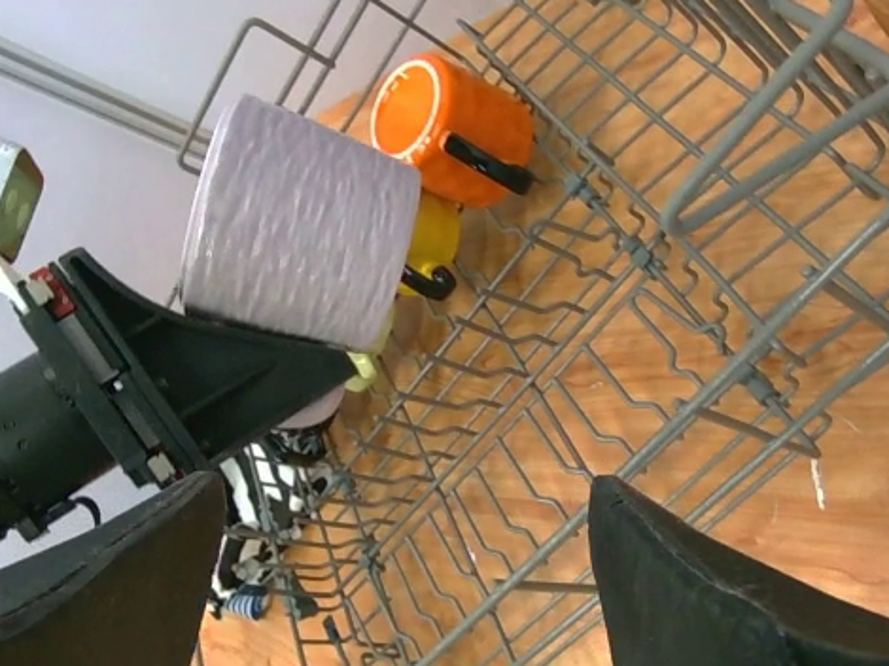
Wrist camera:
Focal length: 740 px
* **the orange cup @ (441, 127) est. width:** 85 mm
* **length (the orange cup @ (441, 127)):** 128 mm
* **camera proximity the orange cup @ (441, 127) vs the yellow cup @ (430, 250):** the orange cup
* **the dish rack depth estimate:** 424 mm
